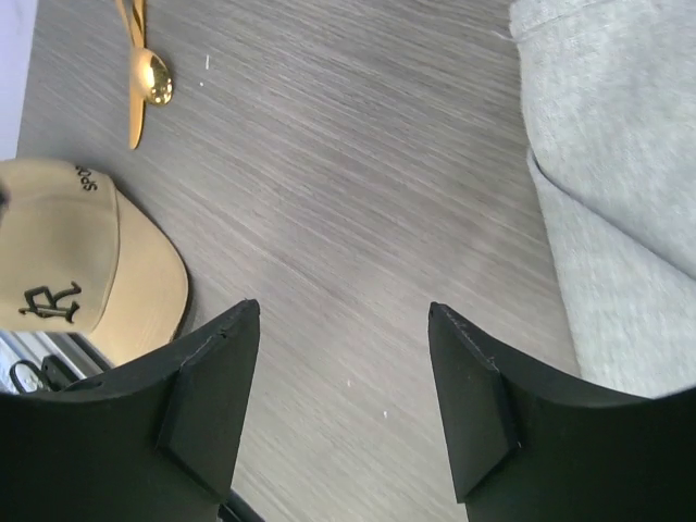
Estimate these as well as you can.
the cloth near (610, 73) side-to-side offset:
Right by 122 millimetres
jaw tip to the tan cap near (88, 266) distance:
318 millimetres
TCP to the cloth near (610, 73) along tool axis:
108 millimetres
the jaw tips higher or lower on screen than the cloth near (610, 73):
Lower
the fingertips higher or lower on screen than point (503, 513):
Higher
